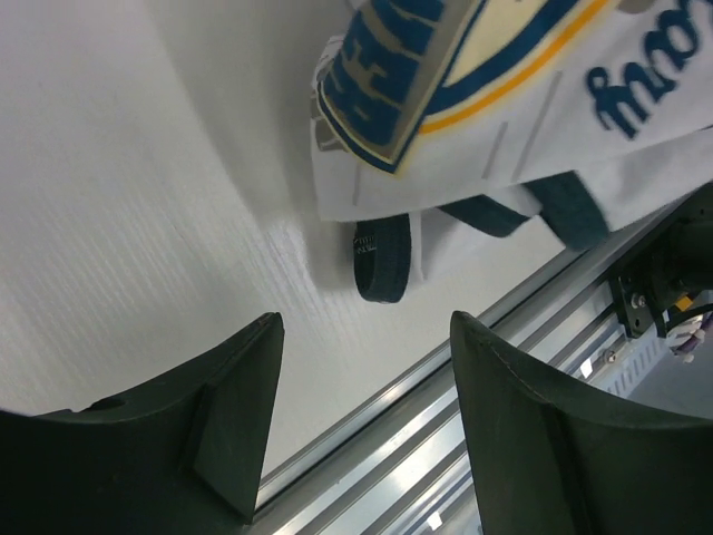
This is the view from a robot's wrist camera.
Pixel (167, 346) further away than pixel (593, 71)?
Answer: Yes
Measure pixel (633, 251) to pixel (593, 71), straight line.
Answer: 293 millimeters
Pixel (633, 251) is it farther from camera than pixel (177, 156)?
Answer: Yes
